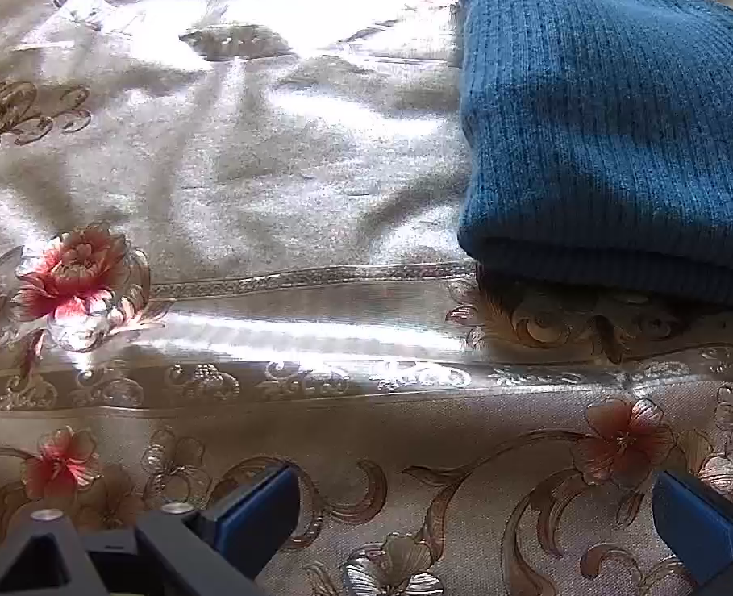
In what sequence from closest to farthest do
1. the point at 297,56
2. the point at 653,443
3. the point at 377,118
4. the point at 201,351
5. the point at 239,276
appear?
the point at 653,443 < the point at 201,351 < the point at 239,276 < the point at 377,118 < the point at 297,56

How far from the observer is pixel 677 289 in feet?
0.65

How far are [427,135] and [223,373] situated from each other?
0.14m

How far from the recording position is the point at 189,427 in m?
0.18

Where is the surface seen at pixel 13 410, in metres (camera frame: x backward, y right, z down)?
(-0.189, -0.130, 0.037)

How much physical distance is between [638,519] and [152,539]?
131 millimetres

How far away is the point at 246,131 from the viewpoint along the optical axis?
274mm

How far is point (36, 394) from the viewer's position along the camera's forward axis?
0.19 metres

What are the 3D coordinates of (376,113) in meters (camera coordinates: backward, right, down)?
(-0.273, 0.003, -0.086)

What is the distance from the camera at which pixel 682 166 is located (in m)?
0.20

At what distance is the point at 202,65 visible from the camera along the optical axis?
0.31 metres

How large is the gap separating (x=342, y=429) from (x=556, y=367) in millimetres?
72

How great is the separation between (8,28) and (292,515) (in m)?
0.41

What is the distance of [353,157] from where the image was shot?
256mm

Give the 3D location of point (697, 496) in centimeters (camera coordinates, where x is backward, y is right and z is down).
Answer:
(-10.2, 6.5, 4.0)

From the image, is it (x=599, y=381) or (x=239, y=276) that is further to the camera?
(x=239, y=276)

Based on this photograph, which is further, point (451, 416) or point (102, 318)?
point (102, 318)

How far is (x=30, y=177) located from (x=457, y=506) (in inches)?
9.96

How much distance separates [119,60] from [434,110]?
0.19m

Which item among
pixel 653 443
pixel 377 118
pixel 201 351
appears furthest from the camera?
pixel 377 118

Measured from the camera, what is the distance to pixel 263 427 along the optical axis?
18.0 cm

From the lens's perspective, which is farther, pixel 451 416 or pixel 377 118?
pixel 377 118

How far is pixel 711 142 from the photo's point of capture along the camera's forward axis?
206mm
